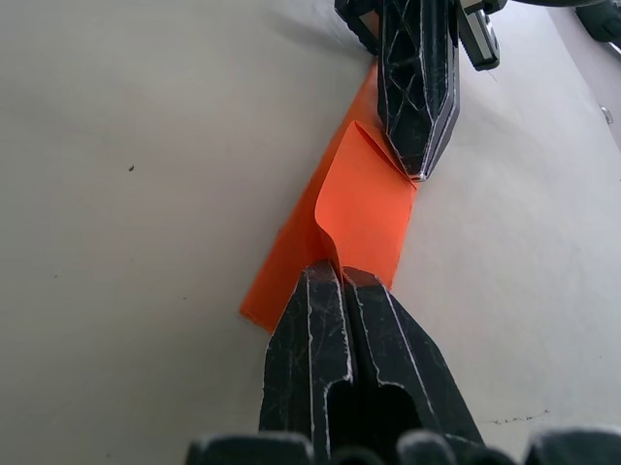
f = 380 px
[request] Give the depth of the point at 266,62 relative to the camera. [cm] Just the number.
[reply] 14.4
[request] how far away is the point at 125,253 from the camera in this shot
[cm] Just the number.
[reply] 8.9
[request] How far is the point at 110,314 from me, looking through this camera (cm)? Just the number.
[reply] 8.2
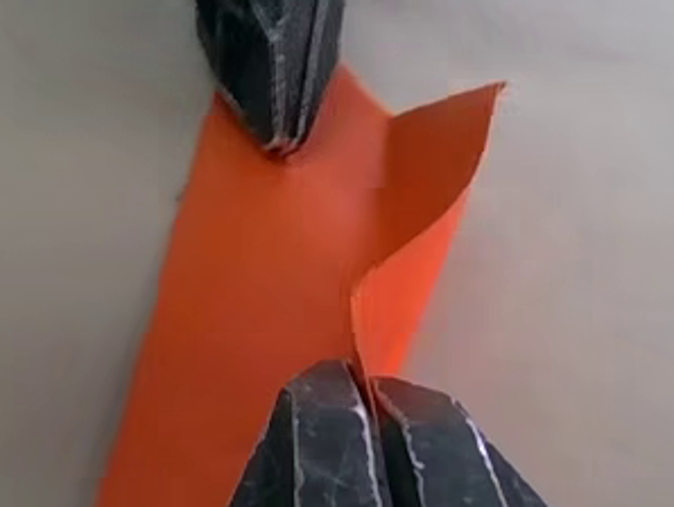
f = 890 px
[request] Give the depth of the point at 111,157 relative to the camera. [cm] Just the number.
[reply] 15.7
[request] how far away is the point at 152,220 from the camera in this shot
[cm] Just the number.
[reply] 15.3
[request] How far is the point at 179,351 from me, looking through this camera (cm)? Just the number.
[reply] 13.8
